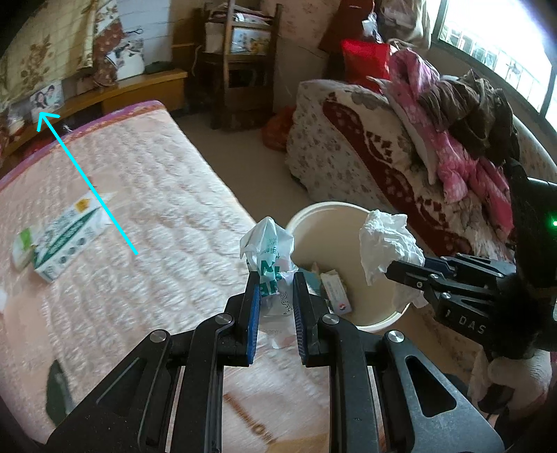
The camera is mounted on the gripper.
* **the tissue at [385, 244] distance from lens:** 15.3cm
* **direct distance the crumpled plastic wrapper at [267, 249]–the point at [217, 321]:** 4.7cm
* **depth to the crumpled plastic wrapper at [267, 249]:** 11.0cm
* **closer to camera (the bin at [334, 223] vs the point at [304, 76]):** the bin at [334, 223]
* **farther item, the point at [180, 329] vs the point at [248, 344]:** the point at [180, 329]
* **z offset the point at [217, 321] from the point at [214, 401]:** 3.2cm
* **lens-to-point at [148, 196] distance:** 25.1cm
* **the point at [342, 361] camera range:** 5.5cm
